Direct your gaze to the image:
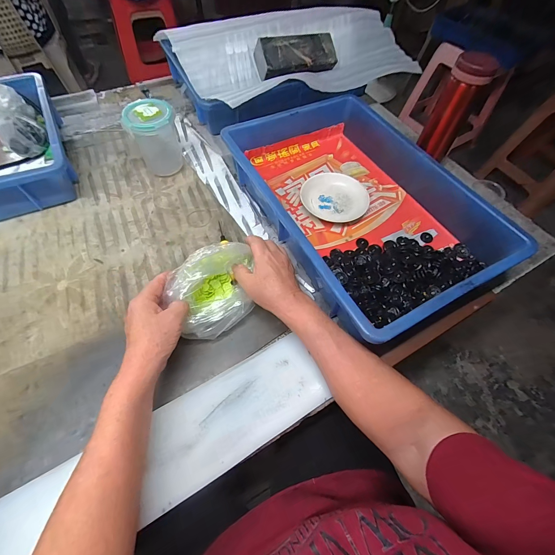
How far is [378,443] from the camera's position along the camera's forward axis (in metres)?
0.303

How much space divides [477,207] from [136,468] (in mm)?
527

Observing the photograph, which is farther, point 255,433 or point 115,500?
point 255,433

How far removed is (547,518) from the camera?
0.581ft

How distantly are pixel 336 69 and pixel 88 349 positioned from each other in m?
0.682

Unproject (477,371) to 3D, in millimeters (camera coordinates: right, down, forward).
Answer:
(677, 317, 960)

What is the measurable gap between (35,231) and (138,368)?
1.129 ft

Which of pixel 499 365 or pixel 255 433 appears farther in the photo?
pixel 499 365

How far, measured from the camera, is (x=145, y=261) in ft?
1.436

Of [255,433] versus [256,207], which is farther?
[256,207]

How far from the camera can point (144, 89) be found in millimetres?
647

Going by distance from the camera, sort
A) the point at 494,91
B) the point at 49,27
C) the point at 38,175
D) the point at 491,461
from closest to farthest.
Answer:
the point at 491,461 < the point at 38,175 < the point at 49,27 < the point at 494,91

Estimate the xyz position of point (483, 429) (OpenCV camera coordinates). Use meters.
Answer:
(0.634, 0.468, 0.876)

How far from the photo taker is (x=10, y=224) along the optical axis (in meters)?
0.451

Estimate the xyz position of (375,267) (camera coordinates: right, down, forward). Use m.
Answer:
(0.146, -0.014, 0.422)

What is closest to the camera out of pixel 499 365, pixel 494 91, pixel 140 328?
pixel 140 328

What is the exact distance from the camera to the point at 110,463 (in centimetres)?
23.6

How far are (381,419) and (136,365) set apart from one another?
25.5 centimetres

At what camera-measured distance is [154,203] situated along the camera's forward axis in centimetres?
49.6

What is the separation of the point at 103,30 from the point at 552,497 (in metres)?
2.514

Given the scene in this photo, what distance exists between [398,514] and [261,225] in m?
0.399

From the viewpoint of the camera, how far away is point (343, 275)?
416mm

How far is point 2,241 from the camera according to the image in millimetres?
437
